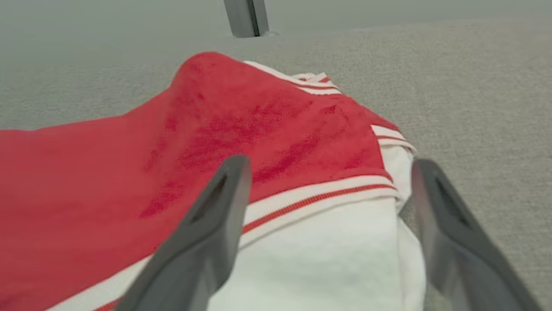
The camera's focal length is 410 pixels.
The distance between the lens and the spot at column 355, row 286 is 15.3cm.
The estimated depth of the spot at column 158, row 85 from the camera is 34.2cm.
The direct distance between the spot at column 158, row 85 and the spot at column 355, row 286 works out to 24.8cm.
